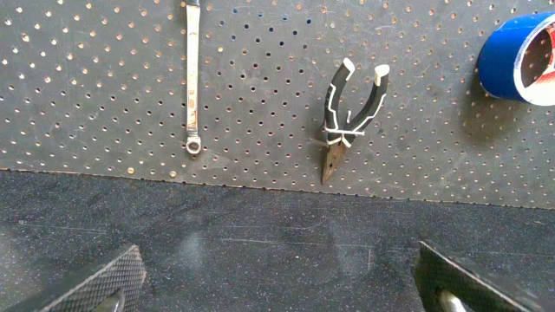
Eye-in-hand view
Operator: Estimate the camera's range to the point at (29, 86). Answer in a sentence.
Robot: The point at (29, 86) sits about 30.3 cm away.
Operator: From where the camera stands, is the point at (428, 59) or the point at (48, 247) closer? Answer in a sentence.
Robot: That would be the point at (48, 247).
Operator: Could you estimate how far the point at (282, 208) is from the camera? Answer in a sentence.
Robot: Its depth is about 34.8 cm.
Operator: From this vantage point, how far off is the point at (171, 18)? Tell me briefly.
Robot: 28.5 cm, roughly.
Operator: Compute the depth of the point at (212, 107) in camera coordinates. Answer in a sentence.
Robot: The camera is 32.6 cm from the point at (212, 107).
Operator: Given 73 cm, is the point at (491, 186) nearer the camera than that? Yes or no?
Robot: Yes.
